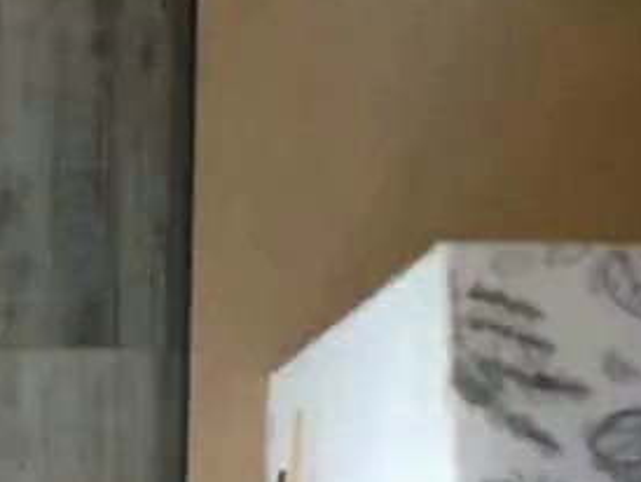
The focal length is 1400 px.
Is the surface at column 462, row 251 located more distant from the camera compared to the surface at column 469, row 197?
Nope.
What's the depth to the surface at column 38, row 405? Round it.
That's 16 inches.
how far the surface at column 40, row 464 from the surface at column 529, row 462
Round it.
I get 10 inches.
distance camera the surface at column 569, row 19
Round it.
Approximately 15 inches.
Which of the surface at column 40, row 464 and the surface at column 529, row 462 is at the greater distance from the camera?
The surface at column 40, row 464 is more distant.
Estimate the true distance between the surface at column 569, row 19 and the surface at column 469, row 197. Round it.
It's about 2 inches.
